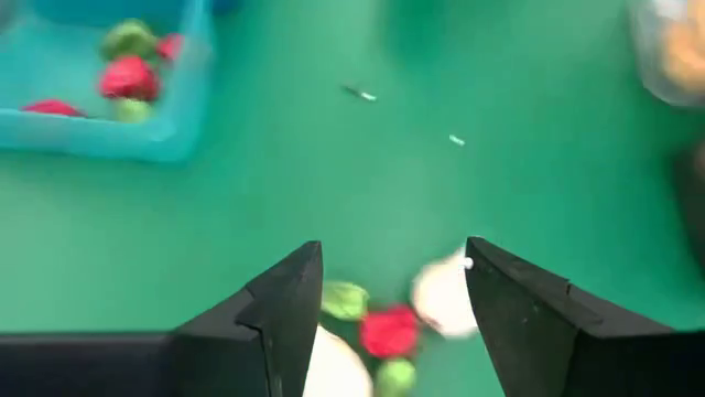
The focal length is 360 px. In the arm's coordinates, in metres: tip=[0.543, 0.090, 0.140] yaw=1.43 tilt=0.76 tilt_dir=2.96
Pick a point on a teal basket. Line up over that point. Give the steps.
Teal basket: pixel (52, 29)
Going straight down, the gripper lands at: (361, 303)
Offset right in the image: about -0.246 m
Offset up in the image: about 0.206 m
Image right, in the arm's axes = (cos(yaw), sin(yaw)) = (cos(1.43), sin(1.43)) = (0.140, 0.990)
Image up, in the arm's axes = (-sin(yaw), cos(yaw)) = (-0.990, 0.140)
Move = offset right * image right + offset up * image up = -0.246 * (0.140, 0.990) + 0.206 * (-0.990, 0.140) = (-0.238, -0.215) m
New position = tip + move = (0.543, 0.090) + (-0.238, -0.215) = (0.305, -0.125) m
Length of the move = sqrt((-0.238)^2 + (-0.215)^2) = 0.321 m
Lined up before moving (within 0.02 m)? 0.321 >= 0.02, so no
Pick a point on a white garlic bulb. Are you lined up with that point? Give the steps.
White garlic bulb: pixel (438, 292)
Going straight down, the gripper lands at: (361, 303)
Offset right in the image: about 0.048 m
Offset up in the image: about 0.006 m
Image right, in the arm's axes = (cos(yaw), sin(yaw)) = (cos(1.43), sin(1.43)) = (0.140, 0.990)
Image up, in the arm's axes = (-sin(yaw), cos(yaw)) = (-0.990, 0.140)
Move = offset right * image right + offset up * image up = 0.048 * (0.140, 0.990) + 0.006 * (-0.990, 0.140) = (0.001, 0.048) m
New position = tip + move = (0.543, 0.090) + (0.001, 0.048) = (0.544, 0.138) m
Length of the move = sqrt(0.001^2 + 0.048^2) = 0.048 m
Lined up (within 0.02 m)? 0.048 >= 0.02, so no
